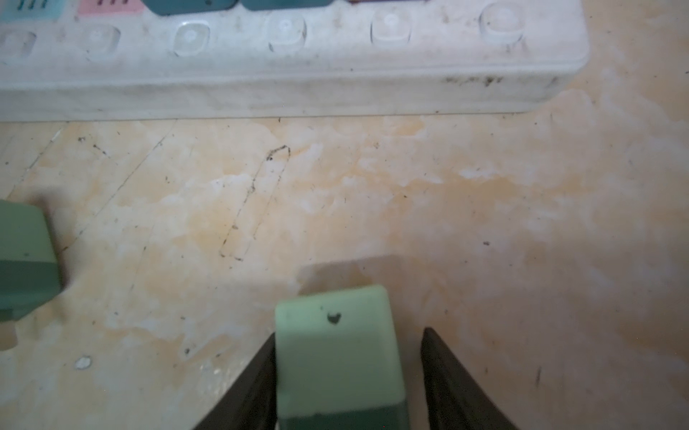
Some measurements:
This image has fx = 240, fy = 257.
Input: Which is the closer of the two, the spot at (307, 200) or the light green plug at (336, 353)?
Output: the light green plug at (336, 353)
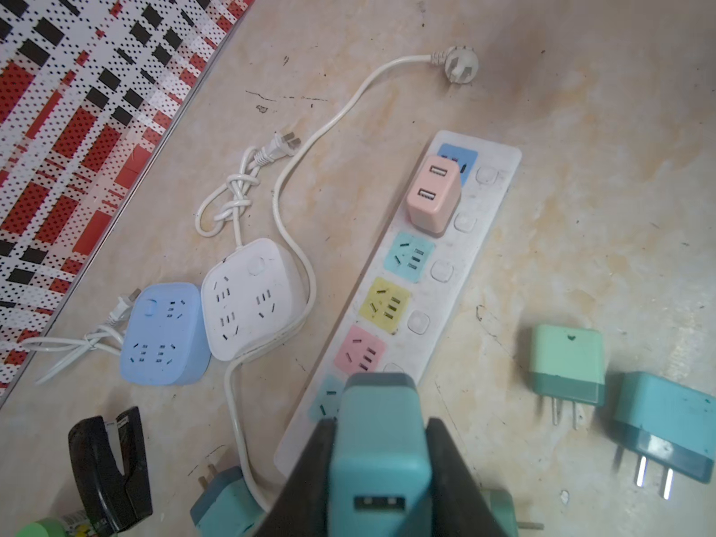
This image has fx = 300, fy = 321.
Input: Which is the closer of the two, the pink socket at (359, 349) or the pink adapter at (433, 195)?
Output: the pink adapter
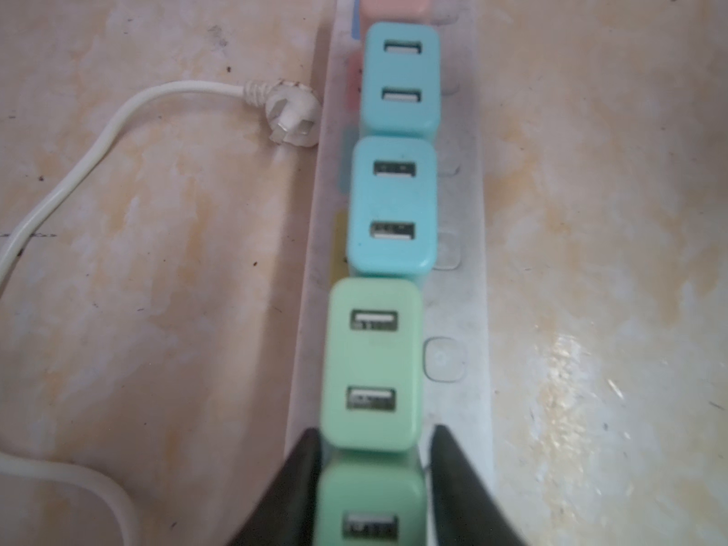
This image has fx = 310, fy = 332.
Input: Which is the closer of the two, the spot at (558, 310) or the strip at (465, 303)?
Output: the strip at (465, 303)
